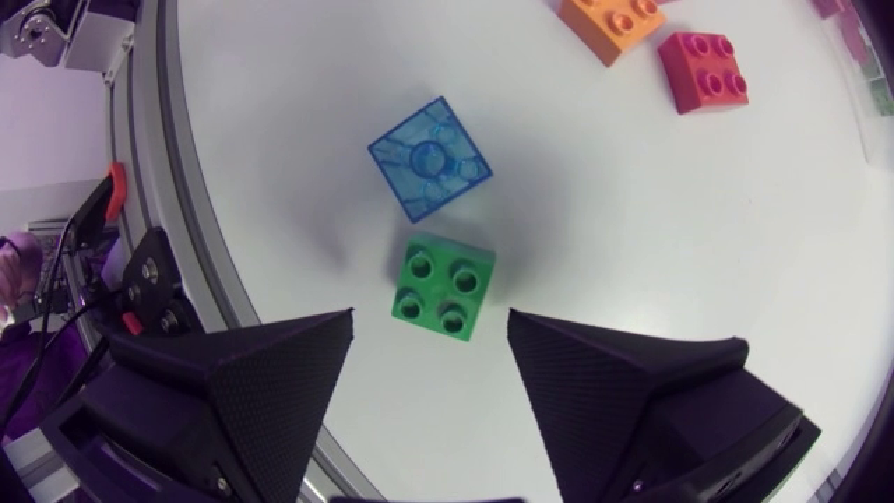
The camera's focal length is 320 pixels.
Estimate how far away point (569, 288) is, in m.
0.120
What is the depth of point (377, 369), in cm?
14.6
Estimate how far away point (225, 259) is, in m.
0.154
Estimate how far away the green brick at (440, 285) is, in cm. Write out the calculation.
Actual size: about 3.1 cm
Edges: (400, 273), (483, 298)
Apparent size = sqrt((483 - 400)^2 + (298 - 273)^2) = 87 px
Distance = focal length * actual size / apparent size = 320 * 3.1 / 87 = 11.4 cm
